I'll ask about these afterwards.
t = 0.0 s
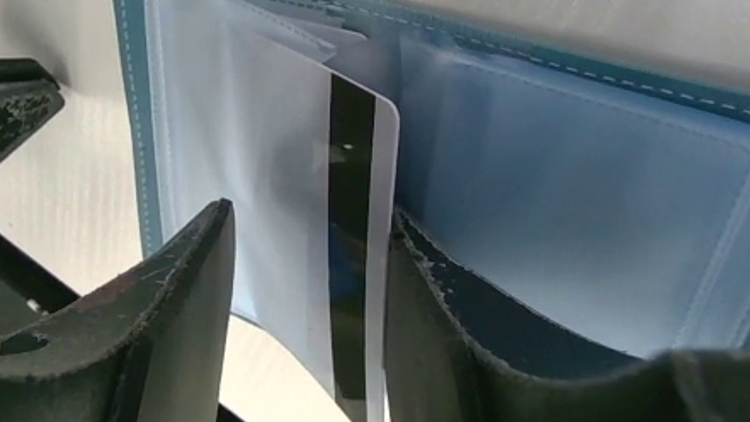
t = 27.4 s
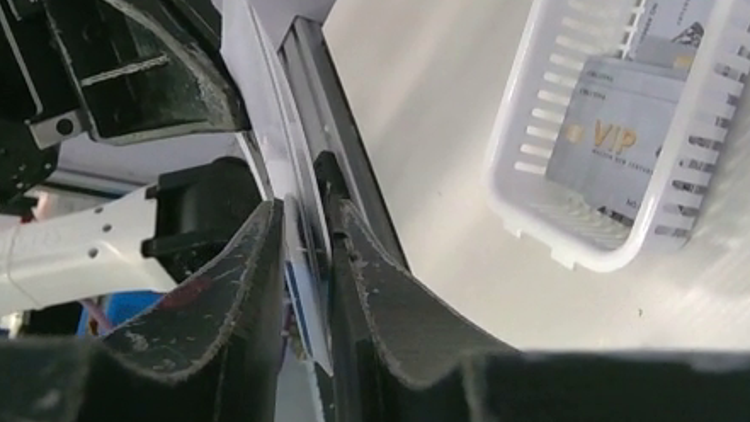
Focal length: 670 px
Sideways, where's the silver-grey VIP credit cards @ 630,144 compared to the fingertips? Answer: Right by 147 millimetres
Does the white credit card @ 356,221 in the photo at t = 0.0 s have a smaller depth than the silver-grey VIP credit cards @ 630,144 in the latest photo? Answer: Yes
